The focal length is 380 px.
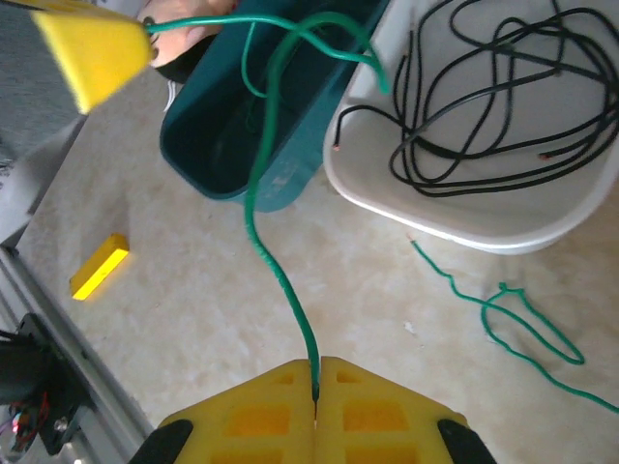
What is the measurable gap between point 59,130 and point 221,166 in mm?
257

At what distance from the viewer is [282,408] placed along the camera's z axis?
6.9 cm

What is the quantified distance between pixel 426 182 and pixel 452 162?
0.024m

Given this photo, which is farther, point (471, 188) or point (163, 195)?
point (163, 195)

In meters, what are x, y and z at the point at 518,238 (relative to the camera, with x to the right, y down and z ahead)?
(0.100, 0.001, 0.181)

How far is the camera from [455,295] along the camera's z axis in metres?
0.250

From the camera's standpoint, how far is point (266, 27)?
38.9cm

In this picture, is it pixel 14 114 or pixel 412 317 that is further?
pixel 412 317

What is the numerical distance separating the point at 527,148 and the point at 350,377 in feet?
0.776

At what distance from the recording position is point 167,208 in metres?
0.432

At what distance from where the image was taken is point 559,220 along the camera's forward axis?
0.574 feet

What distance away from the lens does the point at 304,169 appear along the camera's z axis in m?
0.315

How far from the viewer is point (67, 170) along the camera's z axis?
1.948ft

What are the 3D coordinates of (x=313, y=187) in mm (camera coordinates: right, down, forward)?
(4, -43, 336)

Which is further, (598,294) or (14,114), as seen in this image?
(598,294)

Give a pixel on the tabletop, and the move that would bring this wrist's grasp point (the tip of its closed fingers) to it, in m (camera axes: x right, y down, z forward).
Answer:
(193, 319), offset (-0.110, 0.044, 0.267)

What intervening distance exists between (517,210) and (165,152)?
0.293m

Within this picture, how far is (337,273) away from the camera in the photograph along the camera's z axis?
299 mm
